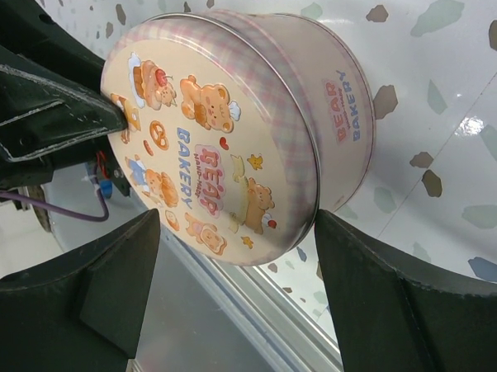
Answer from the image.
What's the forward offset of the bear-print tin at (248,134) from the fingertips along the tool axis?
Approx. 0.4 in.
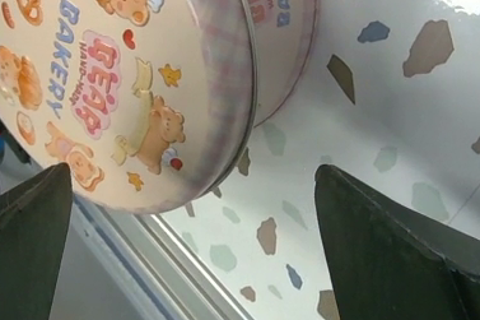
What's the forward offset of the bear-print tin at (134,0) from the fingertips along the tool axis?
Approx. 1.2 in.
